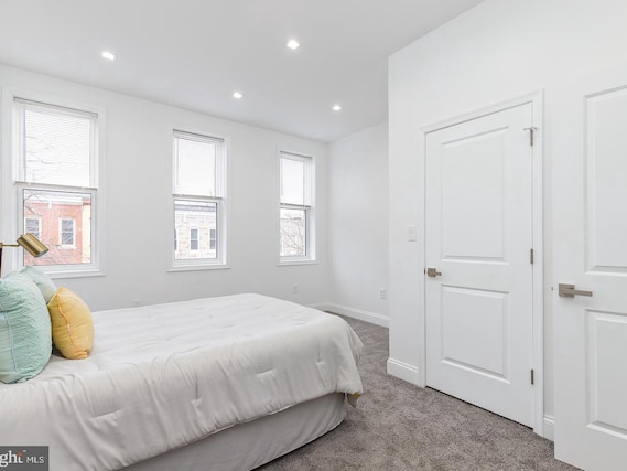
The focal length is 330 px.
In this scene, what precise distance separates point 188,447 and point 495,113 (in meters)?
2.61

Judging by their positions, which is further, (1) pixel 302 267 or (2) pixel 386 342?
(1) pixel 302 267

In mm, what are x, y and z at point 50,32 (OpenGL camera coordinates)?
(-2060, 1590, -2687)

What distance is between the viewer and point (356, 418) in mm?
2169

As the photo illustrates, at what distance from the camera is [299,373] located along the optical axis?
1817mm

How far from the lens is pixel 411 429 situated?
2034 mm

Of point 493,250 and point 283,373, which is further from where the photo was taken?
point 493,250

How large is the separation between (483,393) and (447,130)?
1.90m

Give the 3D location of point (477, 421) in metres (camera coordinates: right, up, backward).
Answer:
(1.06, -1.20, -2.11)

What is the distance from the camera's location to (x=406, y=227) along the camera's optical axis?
2792mm

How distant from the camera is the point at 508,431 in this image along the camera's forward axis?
198 cm

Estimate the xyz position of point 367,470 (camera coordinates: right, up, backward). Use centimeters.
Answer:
(28, -119, -168)

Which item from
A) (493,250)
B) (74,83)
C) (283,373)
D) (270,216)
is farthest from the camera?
(270,216)

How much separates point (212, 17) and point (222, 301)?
2.15 meters

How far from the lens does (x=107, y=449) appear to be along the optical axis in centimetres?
129

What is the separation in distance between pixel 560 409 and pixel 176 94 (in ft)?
14.0

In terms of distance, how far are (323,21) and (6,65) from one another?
2998 millimetres

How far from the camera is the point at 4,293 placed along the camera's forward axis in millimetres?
1318

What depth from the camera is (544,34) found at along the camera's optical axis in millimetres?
1970

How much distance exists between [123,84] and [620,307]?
441 cm

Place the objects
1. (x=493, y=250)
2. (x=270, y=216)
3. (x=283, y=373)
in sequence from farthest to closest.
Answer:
(x=270, y=216), (x=493, y=250), (x=283, y=373)

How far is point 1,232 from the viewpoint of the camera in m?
3.18

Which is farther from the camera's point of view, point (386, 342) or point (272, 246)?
point (272, 246)
